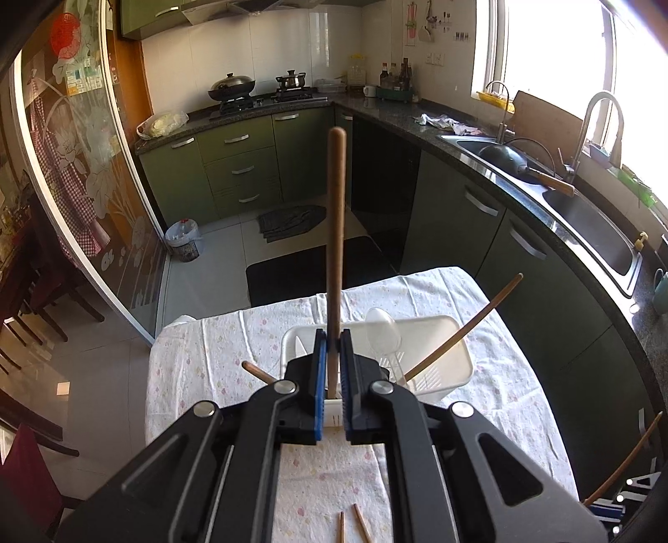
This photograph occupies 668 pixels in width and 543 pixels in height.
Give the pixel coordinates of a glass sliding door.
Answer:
(84, 167)

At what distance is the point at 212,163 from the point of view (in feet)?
4.558

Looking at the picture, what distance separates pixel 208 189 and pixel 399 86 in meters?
1.428

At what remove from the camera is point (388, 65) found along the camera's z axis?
134.2 centimetres

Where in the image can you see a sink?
(593, 217)

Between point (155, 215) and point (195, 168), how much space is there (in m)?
0.440

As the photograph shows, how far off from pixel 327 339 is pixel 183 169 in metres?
1.679

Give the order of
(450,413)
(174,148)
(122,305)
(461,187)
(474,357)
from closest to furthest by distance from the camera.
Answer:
(450,413)
(474,357)
(461,187)
(122,305)
(174,148)

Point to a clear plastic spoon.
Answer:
(382, 330)

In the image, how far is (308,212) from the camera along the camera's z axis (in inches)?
72.60

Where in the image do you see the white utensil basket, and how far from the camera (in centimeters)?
[443,376], 16.9 centimeters

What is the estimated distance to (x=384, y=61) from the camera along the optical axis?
4.449 feet

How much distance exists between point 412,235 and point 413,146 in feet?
1.278

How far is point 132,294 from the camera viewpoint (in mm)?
980

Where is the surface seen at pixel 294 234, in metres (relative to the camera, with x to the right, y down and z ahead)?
(-0.249, -0.267, 1.689)

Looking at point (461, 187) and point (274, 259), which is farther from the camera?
point (274, 259)

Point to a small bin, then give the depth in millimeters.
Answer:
(184, 240), 1450 millimeters

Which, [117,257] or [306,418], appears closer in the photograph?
[306,418]

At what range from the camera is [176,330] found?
378 millimetres

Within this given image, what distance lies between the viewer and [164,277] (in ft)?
4.595

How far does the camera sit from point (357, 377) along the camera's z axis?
8.8 cm

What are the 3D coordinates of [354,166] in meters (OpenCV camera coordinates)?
(0.134, -0.637, 1.419)

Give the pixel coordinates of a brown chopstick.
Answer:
[335,234]
